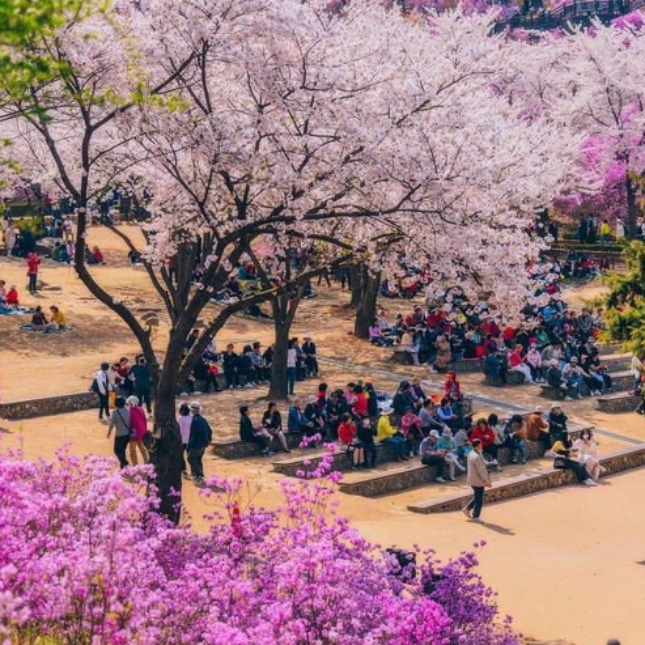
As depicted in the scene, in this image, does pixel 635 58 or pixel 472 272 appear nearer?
pixel 472 272

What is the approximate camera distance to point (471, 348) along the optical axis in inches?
1336

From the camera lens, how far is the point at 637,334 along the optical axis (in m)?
17.1

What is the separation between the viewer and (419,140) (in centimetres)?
1727

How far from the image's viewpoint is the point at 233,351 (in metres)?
29.8

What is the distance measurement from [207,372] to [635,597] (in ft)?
44.7

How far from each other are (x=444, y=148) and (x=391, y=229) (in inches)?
63.5

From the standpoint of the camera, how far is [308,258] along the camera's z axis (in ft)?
93.9

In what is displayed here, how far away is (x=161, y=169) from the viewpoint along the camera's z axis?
19.8 m

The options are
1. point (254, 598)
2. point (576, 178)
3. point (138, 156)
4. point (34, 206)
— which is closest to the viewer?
point (254, 598)

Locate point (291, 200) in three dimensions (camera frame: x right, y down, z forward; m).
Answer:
(-0.39, -1.52, 16.77)

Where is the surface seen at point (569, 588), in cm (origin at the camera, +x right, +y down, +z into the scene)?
(321, 344, 1744)

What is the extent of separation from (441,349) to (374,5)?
459 inches

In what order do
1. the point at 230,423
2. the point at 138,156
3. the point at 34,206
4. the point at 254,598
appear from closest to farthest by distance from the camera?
the point at 254,598, the point at 138,156, the point at 230,423, the point at 34,206

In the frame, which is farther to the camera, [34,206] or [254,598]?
[34,206]

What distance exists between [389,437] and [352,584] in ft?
42.0

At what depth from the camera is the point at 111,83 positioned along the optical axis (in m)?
17.6

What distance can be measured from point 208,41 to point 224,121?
109 centimetres

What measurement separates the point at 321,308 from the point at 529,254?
19.6 metres

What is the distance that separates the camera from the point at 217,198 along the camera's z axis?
19.2 metres

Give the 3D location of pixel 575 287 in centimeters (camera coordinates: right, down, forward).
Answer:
(869, -122, 4621)

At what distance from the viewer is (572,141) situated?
49.5 m

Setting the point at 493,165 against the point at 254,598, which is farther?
the point at 493,165
